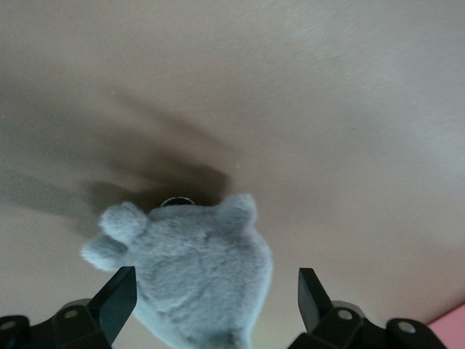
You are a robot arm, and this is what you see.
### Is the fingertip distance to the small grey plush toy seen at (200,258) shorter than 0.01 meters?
No

